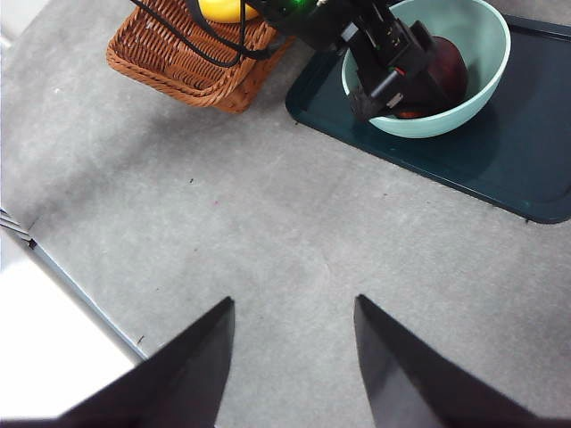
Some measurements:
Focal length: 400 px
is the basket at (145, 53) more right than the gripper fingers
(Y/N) N
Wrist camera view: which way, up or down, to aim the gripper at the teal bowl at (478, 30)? up
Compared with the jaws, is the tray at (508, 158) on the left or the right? right
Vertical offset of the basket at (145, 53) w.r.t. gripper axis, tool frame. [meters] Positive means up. 0.075
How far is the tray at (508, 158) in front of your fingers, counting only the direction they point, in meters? 0.195
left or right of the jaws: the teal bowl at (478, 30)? right
